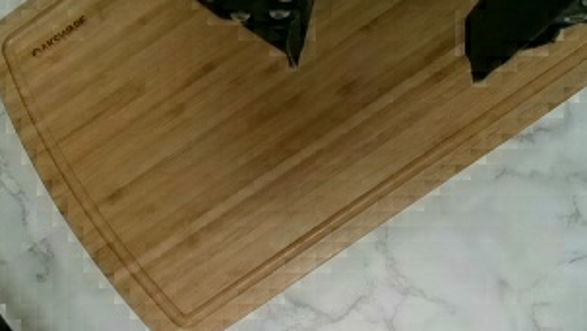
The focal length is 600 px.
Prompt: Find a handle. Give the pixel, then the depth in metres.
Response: I can't tell, because I don't see any handle.

Prompt: What distance separates the bamboo cutting board at (239,151) from the camera? Round it. Tell me briefly.
Response: Maybe 0.44 meters.

Prompt: Distance from the surface at (291,229) to the surface at (584,211)? Round it. Tell me briefly.
Response: Somewhere around 0.21 meters.

